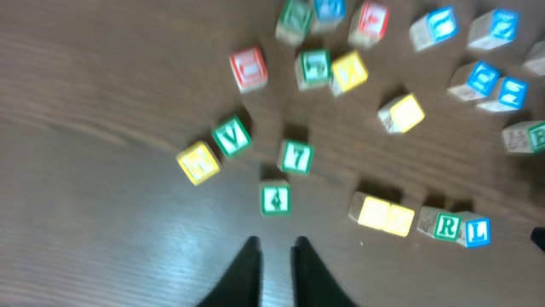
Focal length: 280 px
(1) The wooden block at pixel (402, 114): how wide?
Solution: 1.6 inches.
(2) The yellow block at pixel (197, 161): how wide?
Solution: 1.3 inches.
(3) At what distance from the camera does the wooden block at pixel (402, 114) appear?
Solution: 11.5 inches.
